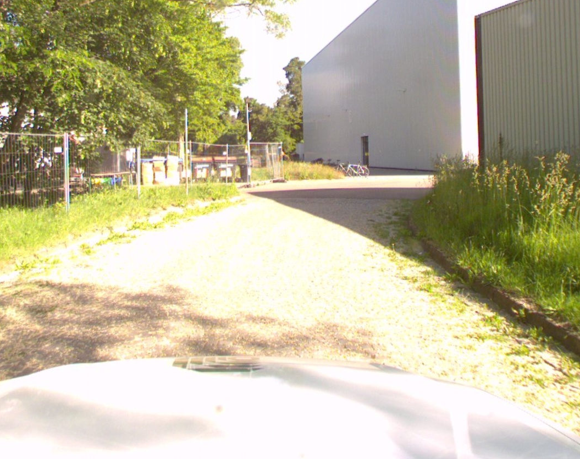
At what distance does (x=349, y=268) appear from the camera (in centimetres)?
732

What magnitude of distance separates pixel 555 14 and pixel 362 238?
28.5ft

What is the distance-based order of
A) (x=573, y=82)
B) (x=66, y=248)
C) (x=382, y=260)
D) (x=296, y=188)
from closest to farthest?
(x=382, y=260) → (x=66, y=248) → (x=573, y=82) → (x=296, y=188)

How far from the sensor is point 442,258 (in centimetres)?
801

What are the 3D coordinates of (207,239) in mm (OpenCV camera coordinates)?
(-1532, 159, 9455)

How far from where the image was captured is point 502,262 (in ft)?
22.3

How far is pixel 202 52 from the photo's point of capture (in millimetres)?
23787

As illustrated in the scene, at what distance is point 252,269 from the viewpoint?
694 cm

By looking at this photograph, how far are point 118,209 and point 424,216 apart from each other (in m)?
6.48

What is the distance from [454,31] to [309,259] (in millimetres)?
29523

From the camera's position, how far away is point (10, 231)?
827 centimetres

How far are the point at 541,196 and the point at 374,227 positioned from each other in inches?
194

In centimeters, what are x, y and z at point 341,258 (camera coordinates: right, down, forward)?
(66, 37, 793)

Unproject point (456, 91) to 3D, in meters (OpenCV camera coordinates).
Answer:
(9.74, -8.38, 33.42)

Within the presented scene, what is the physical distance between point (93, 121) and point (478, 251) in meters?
8.15

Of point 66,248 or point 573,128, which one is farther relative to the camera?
point 573,128

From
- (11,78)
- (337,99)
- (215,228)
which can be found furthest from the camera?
(337,99)

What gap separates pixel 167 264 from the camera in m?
7.33

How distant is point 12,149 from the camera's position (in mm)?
12809

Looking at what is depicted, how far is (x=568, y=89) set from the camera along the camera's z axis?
1388 cm

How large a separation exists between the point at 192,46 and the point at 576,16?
1488 centimetres

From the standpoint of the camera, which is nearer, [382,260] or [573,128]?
[382,260]

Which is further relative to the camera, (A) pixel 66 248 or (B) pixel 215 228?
(B) pixel 215 228
